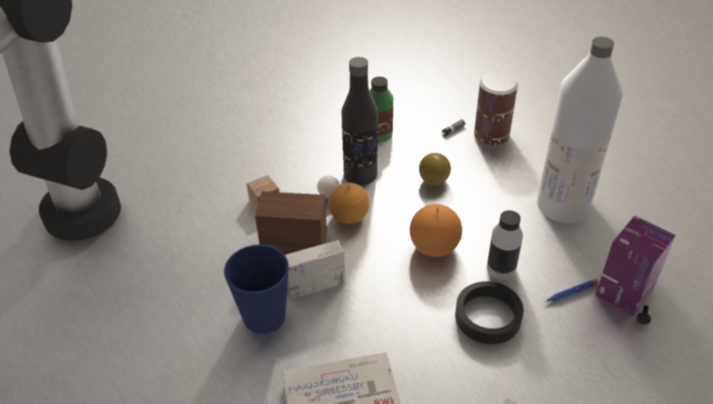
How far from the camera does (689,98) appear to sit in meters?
1.458

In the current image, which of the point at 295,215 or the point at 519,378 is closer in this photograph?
the point at 519,378

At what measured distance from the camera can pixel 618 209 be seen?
123.8 cm

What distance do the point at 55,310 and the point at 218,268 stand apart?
0.796ft

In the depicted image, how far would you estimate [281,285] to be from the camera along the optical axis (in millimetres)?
1003

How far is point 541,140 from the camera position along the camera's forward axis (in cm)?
137.0

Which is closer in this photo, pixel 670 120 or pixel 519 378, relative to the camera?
pixel 519 378

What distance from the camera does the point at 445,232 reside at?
3.670 feet

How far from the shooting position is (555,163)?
115.6 cm

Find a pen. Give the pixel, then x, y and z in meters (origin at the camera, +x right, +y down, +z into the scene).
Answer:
(573, 289), at (0.320, 0.130, 1.105)

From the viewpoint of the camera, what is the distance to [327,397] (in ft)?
3.124

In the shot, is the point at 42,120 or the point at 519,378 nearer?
the point at 519,378

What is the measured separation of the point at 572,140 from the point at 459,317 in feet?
1.026

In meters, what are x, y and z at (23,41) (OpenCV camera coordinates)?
(-0.445, -0.214, 1.000)

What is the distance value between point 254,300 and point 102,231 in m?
0.359

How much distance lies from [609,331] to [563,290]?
8.5cm

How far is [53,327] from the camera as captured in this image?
3.550ft

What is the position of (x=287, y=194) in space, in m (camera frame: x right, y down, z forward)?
(-0.107, -0.011, 1.155)
